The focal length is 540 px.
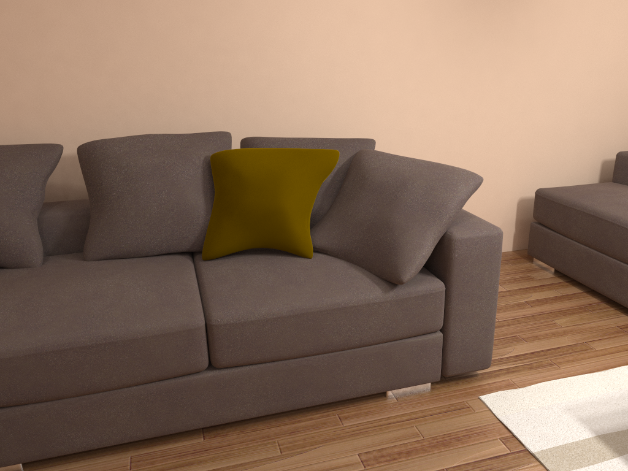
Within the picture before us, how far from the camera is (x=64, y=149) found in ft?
10.1

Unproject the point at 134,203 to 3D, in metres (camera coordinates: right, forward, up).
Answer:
(-0.86, 2.60, 0.15)

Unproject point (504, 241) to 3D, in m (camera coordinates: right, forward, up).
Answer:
(1.44, 4.12, -0.04)

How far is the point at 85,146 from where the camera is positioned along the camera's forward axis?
8.88 feet

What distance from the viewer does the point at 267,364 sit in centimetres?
221

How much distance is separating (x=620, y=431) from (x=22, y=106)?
3.29 metres

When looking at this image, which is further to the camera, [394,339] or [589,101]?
[589,101]

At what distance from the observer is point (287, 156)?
2641mm

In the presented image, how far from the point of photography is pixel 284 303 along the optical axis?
2.17 metres

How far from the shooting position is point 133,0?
2957 millimetres

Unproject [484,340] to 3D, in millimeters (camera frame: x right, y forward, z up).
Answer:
(780, 2483, -480)

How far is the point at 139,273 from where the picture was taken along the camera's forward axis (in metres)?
2.44

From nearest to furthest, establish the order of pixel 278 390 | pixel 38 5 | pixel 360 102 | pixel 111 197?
pixel 278 390, pixel 111 197, pixel 38 5, pixel 360 102

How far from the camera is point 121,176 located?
263 cm

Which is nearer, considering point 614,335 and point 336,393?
point 336,393

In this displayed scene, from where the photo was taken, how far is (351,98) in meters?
3.46

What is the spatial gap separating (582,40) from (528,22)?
461mm

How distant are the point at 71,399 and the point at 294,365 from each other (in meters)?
0.85

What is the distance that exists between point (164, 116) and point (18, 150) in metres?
0.81

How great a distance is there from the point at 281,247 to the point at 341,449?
0.92 metres

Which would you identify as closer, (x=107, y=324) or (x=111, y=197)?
(x=107, y=324)

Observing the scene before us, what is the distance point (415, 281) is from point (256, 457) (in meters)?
0.96

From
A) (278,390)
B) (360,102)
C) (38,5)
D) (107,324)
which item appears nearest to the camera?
(107,324)
